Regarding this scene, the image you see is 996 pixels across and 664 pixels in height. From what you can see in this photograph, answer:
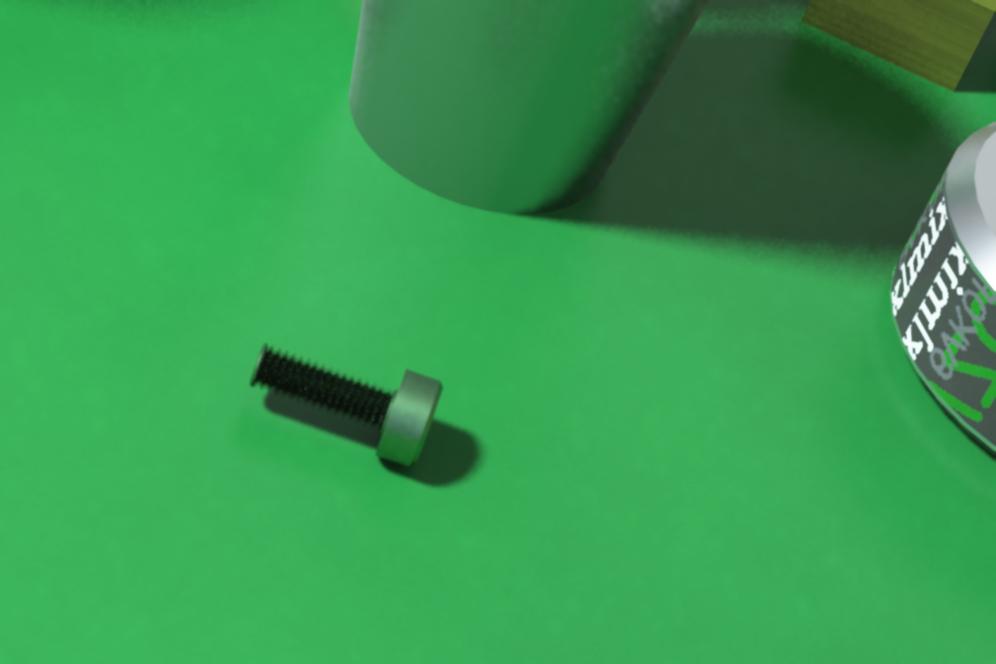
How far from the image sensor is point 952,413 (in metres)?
0.437

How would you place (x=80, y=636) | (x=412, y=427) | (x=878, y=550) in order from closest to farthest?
(x=80, y=636) → (x=412, y=427) → (x=878, y=550)

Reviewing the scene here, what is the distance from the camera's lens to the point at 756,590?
1.294 ft

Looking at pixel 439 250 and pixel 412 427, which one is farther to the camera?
pixel 439 250

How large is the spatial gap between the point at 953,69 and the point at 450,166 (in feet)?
0.463

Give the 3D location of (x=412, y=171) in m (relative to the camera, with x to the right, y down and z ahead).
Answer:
(-0.016, -0.030, 0.447)

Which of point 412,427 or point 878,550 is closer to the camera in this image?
point 412,427

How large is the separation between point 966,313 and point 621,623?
0.096 m

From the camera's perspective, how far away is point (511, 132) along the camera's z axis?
1.421 feet

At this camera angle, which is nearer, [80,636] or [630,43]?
[80,636]

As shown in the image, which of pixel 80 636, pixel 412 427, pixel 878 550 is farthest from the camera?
pixel 878 550

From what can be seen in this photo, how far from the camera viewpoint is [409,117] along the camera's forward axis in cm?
43.9

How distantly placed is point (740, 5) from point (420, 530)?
7.61 inches

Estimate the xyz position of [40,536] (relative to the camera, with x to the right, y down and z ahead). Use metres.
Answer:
(-0.069, 0.031, 0.359)

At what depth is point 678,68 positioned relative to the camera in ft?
1.654

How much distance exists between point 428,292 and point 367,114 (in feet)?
0.142

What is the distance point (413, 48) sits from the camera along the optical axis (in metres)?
0.429

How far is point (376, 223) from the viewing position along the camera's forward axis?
1.432 feet

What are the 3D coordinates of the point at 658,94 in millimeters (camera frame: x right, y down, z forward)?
(34, -50, 494)

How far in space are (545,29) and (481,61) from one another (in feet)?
0.047

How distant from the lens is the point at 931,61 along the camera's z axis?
527 mm

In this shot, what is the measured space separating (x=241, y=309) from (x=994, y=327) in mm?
134

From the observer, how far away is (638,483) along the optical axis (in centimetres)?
40.5
